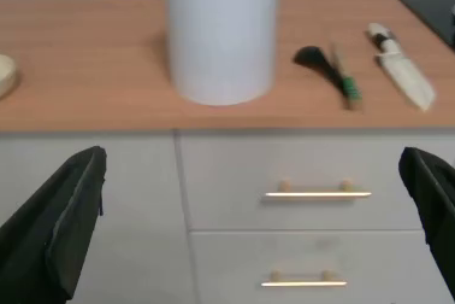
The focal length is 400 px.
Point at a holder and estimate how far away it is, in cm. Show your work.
Position in the image: (218, 23)
Opposite edges: (167, 28), (275, 28)
Size in pixels = 275 - 167 = 108 px
Physical size ≈ 12.7 cm
Depth = focal length · physical size / size in pixels = 400 · 12.7 / 108 = 47.0 cm
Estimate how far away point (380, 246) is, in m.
0.66
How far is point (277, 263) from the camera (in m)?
0.69
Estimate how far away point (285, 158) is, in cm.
53.5
